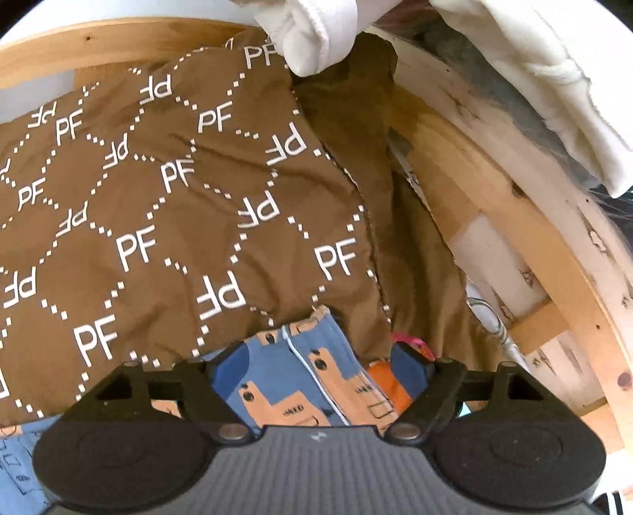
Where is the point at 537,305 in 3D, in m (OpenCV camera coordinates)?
(0.288, 0.040, 0.307)

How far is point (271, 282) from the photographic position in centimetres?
21.1

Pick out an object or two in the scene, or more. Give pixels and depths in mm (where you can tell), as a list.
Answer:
- white garment [316,35]
- blue patterned pants [316,380]
- brown printed garment [166,221]: 204 mm

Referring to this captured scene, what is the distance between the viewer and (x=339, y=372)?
0.634 feet

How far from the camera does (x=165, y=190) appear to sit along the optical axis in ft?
0.69

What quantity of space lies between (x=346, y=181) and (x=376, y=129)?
0.399 ft

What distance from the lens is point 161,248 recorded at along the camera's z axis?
19.8 cm

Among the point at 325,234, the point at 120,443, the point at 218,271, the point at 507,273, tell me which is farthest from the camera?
the point at 507,273

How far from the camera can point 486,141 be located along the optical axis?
0.979ft

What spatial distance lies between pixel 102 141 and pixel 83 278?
0.15 metres

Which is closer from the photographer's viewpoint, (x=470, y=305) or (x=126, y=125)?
(x=126, y=125)

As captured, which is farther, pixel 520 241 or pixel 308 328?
pixel 520 241

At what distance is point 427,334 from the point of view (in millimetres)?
239

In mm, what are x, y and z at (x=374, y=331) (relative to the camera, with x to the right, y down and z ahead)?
(42, 44, 218)

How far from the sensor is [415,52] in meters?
0.32

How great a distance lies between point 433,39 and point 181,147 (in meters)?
0.35

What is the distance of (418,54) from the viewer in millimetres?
317

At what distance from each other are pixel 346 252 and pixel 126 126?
0.824 ft
